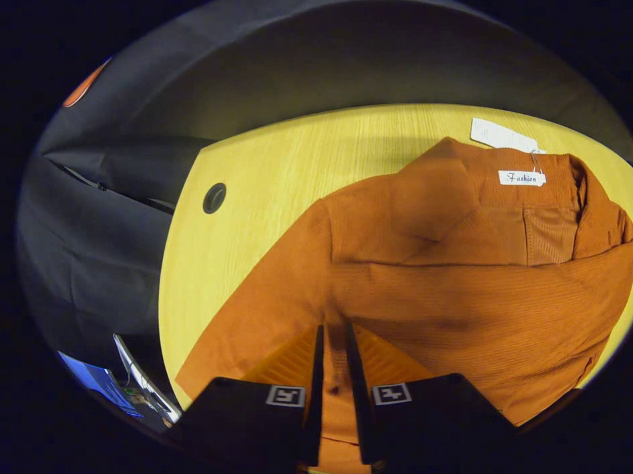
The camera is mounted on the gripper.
[request] What's the depth to the orange sweater seen at (452, 263)?
Options: 22.8 centimeters | 7.8 centimeters | 13.3 centimeters | 39.2 centimeters
[reply] 13.3 centimeters
[request] Find the depth of the sleeve cuff seen at (335, 390).
Options: 13.6 centimeters | 8.5 centimeters | 21.7 centimeters
[reply] 13.6 centimeters
[request] Which is nearest the camera out of the surface at (208, 286) and the surface at (444, 120)?
Options: the surface at (208, 286) | the surface at (444, 120)
[reply] the surface at (444, 120)
